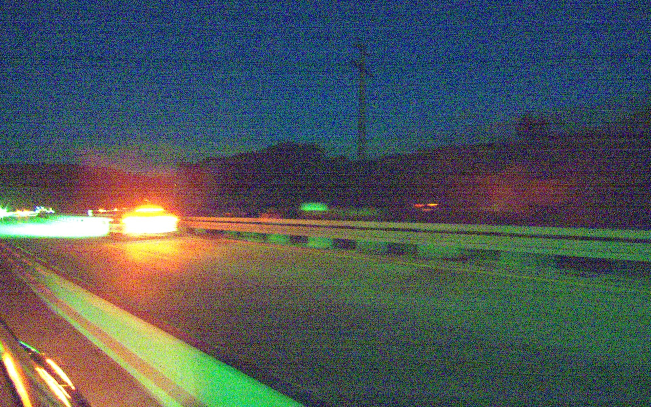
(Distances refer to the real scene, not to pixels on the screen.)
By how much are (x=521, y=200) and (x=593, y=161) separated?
53.0 feet

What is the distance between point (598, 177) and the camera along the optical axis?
5757 centimetres

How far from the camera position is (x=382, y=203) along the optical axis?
256ft

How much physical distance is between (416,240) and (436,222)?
664 mm

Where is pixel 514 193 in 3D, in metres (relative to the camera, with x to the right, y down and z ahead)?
(36.46, -1.58, 63.44)

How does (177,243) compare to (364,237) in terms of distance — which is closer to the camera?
(364,237)

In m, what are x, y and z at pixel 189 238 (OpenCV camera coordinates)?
(-5.65, 1.51, 14.53)

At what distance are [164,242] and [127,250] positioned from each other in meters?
2.35

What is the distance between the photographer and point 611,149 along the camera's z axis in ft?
202

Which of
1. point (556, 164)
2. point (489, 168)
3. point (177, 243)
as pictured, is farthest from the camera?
point (489, 168)

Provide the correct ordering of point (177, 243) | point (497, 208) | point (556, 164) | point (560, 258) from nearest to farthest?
1. point (560, 258)
2. point (177, 243)
3. point (497, 208)
4. point (556, 164)

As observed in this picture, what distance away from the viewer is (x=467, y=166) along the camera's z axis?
7748cm

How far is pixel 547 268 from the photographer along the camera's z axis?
6734mm

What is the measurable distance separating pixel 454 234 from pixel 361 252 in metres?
2.59

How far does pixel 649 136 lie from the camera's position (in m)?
59.9

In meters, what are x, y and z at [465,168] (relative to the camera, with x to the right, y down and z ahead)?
(33.05, -7.64, 77.34)

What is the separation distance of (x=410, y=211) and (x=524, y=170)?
23.8 meters

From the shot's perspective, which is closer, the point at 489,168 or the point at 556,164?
the point at 556,164

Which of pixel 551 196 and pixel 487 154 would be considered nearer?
pixel 551 196

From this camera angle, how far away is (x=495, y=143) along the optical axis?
79.9m

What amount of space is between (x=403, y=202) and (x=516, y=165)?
23724 mm

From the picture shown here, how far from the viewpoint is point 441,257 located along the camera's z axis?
27.2ft

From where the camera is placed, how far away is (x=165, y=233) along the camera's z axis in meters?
13.4
